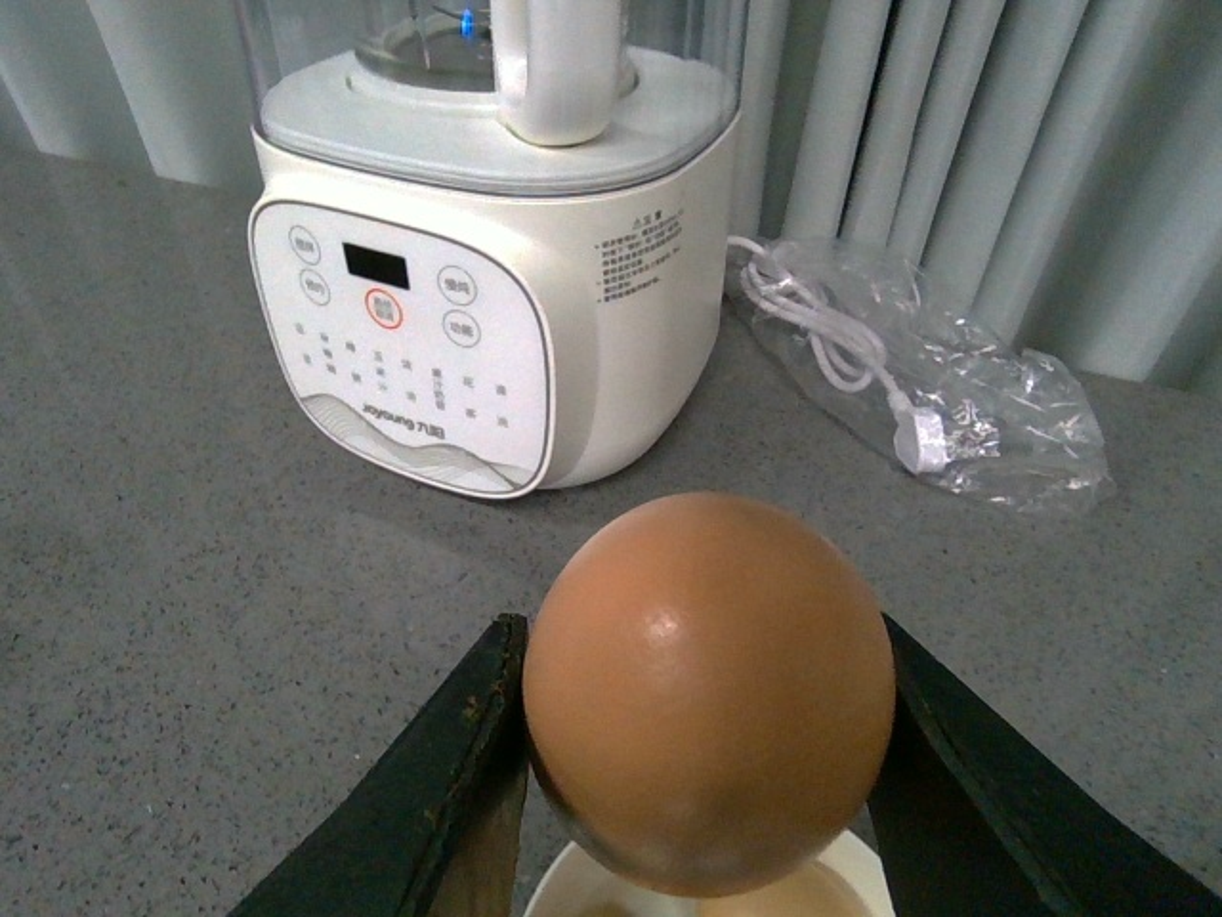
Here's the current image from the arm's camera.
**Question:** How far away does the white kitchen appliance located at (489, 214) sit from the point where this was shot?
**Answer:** 27.2 cm

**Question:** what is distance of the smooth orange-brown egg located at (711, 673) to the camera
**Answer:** 7.2 cm

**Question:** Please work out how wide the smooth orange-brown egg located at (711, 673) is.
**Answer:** 4.1 cm

